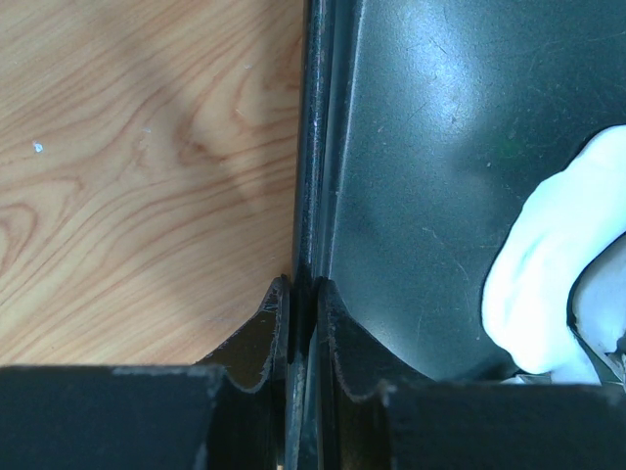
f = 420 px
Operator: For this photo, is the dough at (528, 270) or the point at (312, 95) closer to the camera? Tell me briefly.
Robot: Looks like the point at (312, 95).
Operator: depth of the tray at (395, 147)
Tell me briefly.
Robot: About 13.3cm.
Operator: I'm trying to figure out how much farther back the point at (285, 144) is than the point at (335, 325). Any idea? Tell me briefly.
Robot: The gap is 3.0cm.
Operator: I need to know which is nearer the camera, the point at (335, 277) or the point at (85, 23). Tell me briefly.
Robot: the point at (85, 23)
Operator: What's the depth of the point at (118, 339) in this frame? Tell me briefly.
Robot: It's roughly 15.5cm from the lens.
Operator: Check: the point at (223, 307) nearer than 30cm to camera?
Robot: Yes.
